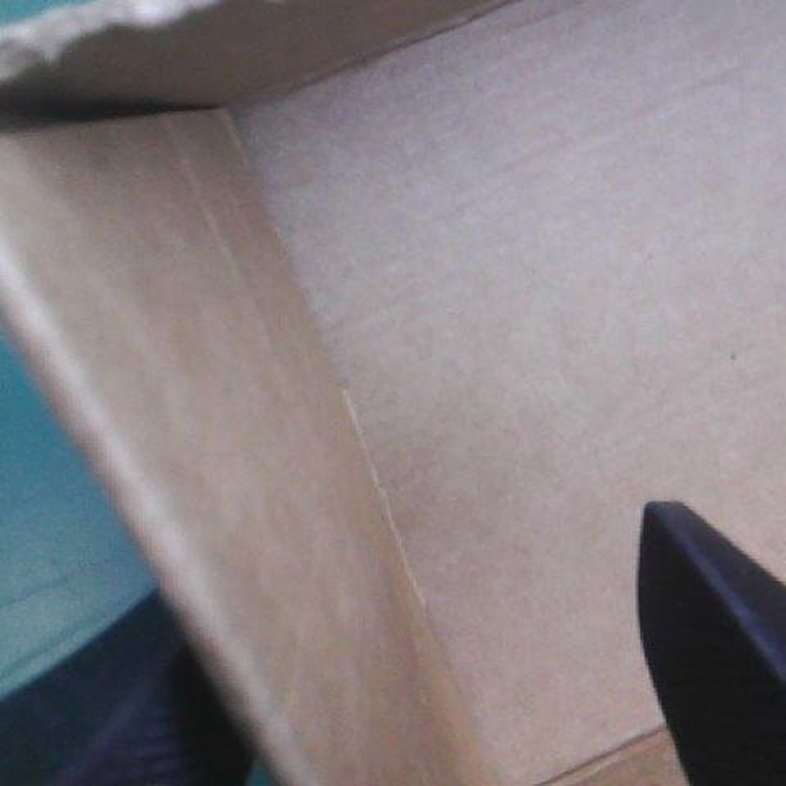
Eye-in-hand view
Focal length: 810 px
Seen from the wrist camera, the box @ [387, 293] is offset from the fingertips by 0.7 in left.
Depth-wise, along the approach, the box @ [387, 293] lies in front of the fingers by 3.5 in.
